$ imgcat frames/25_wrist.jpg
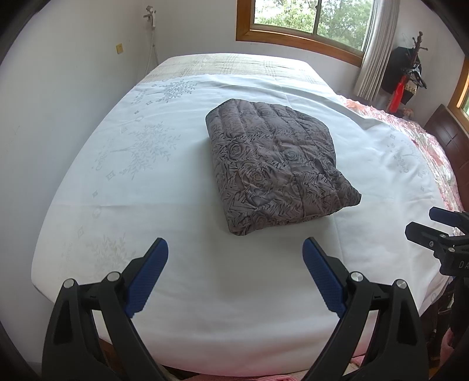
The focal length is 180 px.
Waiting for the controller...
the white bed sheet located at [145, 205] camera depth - 0.33 m
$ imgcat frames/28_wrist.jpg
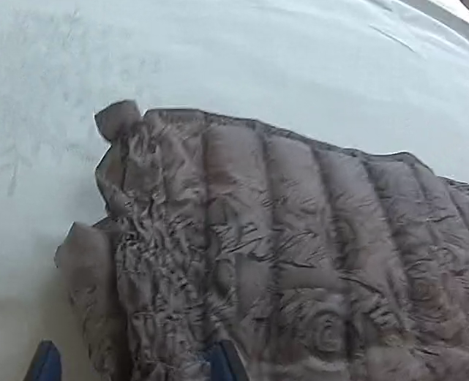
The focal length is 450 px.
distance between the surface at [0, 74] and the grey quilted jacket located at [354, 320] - 0.27 m
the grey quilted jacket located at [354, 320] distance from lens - 0.19 m
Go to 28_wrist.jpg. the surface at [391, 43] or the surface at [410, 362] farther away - The surface at [391, 43]
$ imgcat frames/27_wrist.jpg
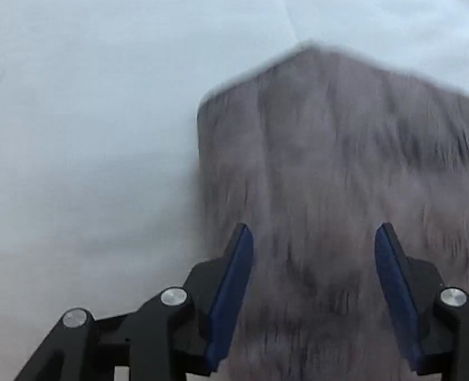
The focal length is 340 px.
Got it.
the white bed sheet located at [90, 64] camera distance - 0.30 m
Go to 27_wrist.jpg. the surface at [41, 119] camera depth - 0.27 m
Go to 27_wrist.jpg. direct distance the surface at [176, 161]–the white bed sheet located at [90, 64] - 0.15 m
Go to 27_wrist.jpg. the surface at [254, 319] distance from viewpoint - 0.18 m
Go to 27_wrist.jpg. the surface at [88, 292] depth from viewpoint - 0.21 m
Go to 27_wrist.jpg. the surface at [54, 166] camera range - 0.25 m
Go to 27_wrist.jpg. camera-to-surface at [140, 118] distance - 0.27 m
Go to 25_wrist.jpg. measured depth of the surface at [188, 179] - 0.35 m
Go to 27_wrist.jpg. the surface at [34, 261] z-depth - 0.22 m
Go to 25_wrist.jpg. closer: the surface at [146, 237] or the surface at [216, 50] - The surface at [146, 237]
